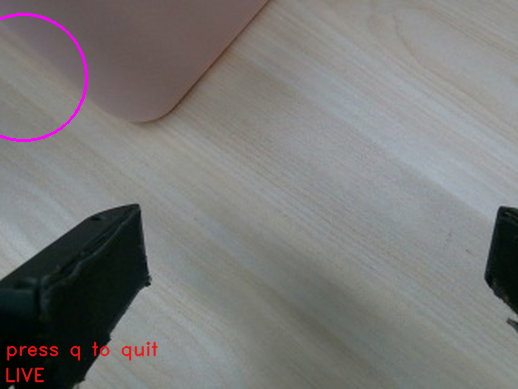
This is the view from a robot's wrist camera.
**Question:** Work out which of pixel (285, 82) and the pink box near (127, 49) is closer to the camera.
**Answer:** Of the two, pixel (285, 82) and the pink box near (127, 49), the one nearest the camera is the pink box near (127, 49).

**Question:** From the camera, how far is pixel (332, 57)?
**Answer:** The estimated depth of pixel (332, 57) from the camera is 6.8 inches.

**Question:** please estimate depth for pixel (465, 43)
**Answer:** The distance between the lens and pixel (465, 43) is 6.7 inches.

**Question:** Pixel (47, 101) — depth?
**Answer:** The distance from the camera to pixel (47, 101) is 7.1 inches.

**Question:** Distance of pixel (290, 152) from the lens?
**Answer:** Seen from the camera, pixel (290, 152) lies at a depth of 6.4 inches.

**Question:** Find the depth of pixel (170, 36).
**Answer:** The distance from the camera to pixel (170, 36) comes out to 5.4 inches.

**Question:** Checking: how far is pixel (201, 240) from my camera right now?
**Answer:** The z-distance from the camera to pixel (201, 240) is 6.2 inches.

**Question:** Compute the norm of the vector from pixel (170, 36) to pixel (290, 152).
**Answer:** From pixel (170, 36) to pixel (290, 152) it is 2.7 inches.

